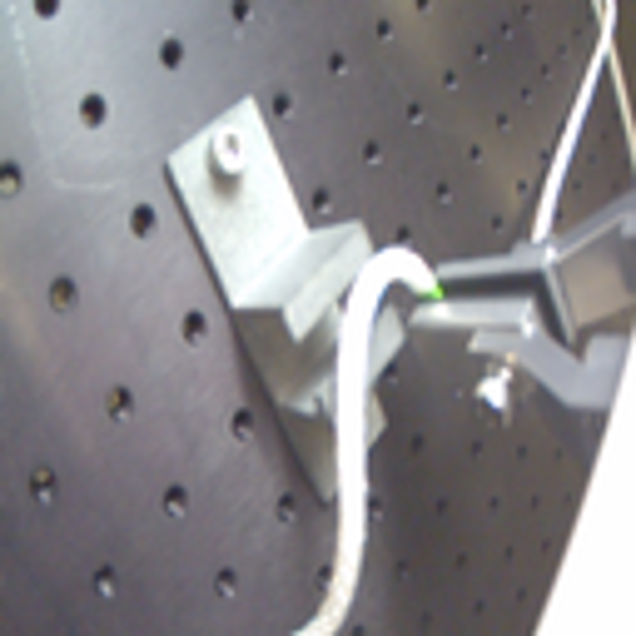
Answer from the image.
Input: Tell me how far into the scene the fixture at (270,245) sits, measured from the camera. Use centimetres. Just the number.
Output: 14.0
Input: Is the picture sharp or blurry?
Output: fairly blurry
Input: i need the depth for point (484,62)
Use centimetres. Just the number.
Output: 20.1
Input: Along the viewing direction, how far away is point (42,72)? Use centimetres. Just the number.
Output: 10.6
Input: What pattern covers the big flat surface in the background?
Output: a regular grid of holes
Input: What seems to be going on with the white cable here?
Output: The white cable seems to be getting routed near a metal bracket, perhaps by a gripper, though the exact task isn't clear.
